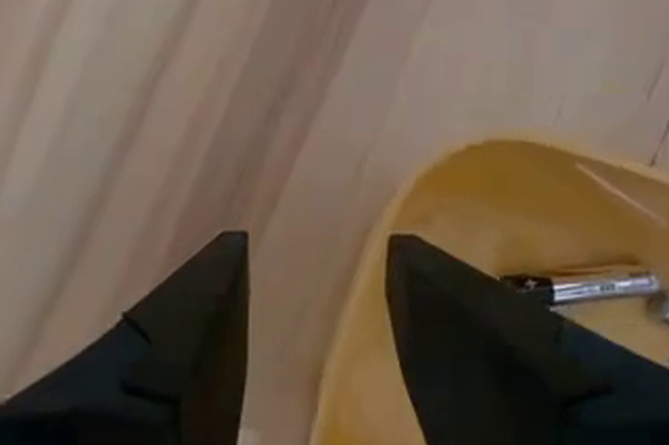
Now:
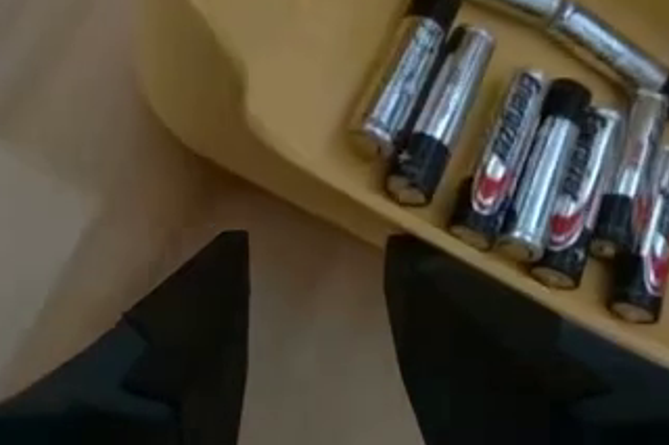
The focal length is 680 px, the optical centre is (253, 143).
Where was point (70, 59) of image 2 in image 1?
hidden
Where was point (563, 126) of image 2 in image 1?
hidden
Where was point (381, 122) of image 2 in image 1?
hidden
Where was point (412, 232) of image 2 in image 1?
on the gripper
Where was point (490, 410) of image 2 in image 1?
on the gripper
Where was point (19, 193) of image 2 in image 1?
hidden
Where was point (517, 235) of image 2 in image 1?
out of view
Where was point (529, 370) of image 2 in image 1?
on the gripper
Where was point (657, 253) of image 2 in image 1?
out of view
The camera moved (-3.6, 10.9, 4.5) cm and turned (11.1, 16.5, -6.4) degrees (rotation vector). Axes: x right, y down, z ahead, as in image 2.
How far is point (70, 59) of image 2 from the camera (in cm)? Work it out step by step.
In image 1: hidden, so can't triangulate
Depth ≈ 13.1 cm
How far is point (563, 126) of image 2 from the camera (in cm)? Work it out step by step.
In image 1: hidden, so can't triangulate
Depth ≈ 14.4 cm
